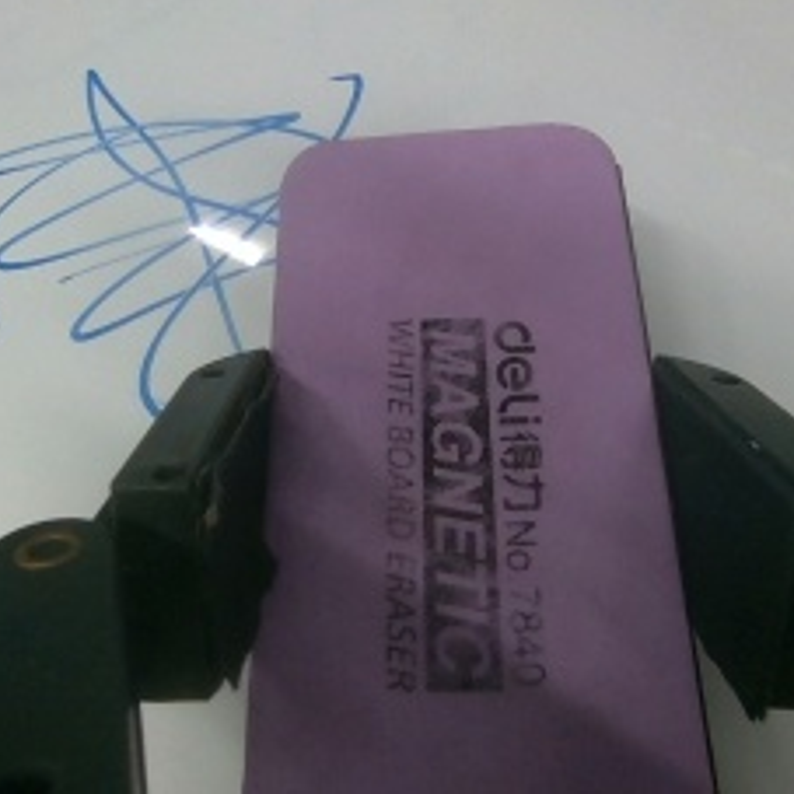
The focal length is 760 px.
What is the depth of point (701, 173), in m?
0.142
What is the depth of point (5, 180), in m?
0.157
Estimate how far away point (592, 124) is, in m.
0.149
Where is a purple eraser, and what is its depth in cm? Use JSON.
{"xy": [473, 659], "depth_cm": 7.9}
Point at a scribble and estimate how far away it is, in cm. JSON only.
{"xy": [159, 159], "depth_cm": 15.5}
